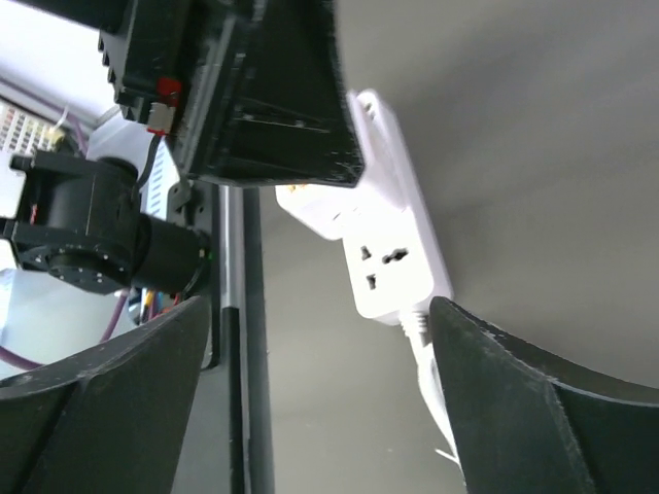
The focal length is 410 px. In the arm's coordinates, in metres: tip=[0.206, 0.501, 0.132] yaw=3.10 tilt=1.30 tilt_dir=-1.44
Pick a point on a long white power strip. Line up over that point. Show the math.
Long white power strip: pixel (381, 220)
Going straight down, the gripper lands at: (415, 340)
Gap right in the picture ~ -0.009 m
Gap up in the picture ~ 0.070 m
Picture right, in the arm's axes = (cos(yaw), sin(yaw)) = (cos(3.10), sin(3.10)) = (-0.999, 0.042)
Picture up, in the arm's axes = (-sin(yaw), cos(yaw)) = (-0.042, -0.999)
Move = gap right * picture right + gap up * picture up = -0.009 * (-0.999, 0.042) + 0.070 * (-0.042, -0.999) = (0.006, -0.070) m
Target = tip + move = (0.206, 0.501) + (0.006, -0.070) = (0.212, 0.431) m
Distance to move = sqrt(0.006**2 + (-0.070)**2) = 0.070 m
Already lined up (within 0.02 m)? 0.070 >= 0.02, so no
